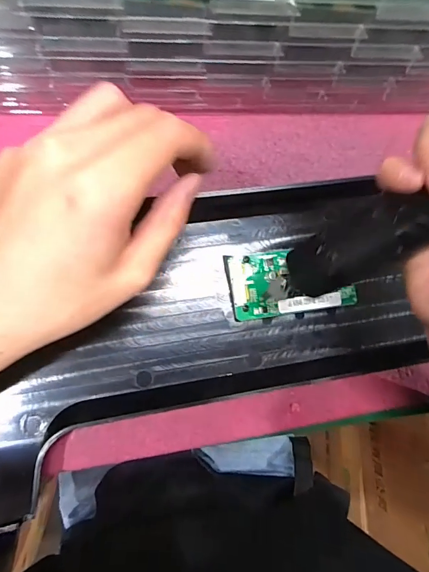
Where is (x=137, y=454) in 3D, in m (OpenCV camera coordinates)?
(-0.054, 0.117, 0.260)

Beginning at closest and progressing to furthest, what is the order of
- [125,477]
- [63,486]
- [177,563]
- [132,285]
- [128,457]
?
[132,285] → [128,457] → [177,563] → [125,477] → [63,486]

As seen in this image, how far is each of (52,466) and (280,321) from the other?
0.19 metres

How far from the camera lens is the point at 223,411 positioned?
26.9 centimetres

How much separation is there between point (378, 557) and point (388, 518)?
1.640 feet

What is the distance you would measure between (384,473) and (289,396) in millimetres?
585

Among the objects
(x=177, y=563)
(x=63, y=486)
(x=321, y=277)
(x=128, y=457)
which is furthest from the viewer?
(x=63, y=486)

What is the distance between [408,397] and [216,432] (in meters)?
0.15

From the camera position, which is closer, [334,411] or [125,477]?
[334,411]

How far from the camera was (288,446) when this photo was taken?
46.1cm

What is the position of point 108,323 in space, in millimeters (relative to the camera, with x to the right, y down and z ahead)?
(-77, 27, 269)

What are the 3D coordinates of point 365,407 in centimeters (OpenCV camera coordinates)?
(11.7, 9.4, 29.0)

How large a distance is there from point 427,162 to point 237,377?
0.18 m

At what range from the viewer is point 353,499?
0.83 meters

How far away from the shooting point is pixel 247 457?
0.43 meters

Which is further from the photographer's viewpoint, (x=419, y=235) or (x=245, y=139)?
(x=245, y=139)

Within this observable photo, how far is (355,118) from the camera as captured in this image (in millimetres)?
311

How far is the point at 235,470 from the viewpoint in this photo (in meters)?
0.43

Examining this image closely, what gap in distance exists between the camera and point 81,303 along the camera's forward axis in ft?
0.52

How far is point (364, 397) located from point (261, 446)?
0.642 ft

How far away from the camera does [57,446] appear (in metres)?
0.25

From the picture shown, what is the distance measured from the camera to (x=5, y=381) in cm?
25.4

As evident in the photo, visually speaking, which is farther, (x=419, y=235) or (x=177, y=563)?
(x=177, y=563)
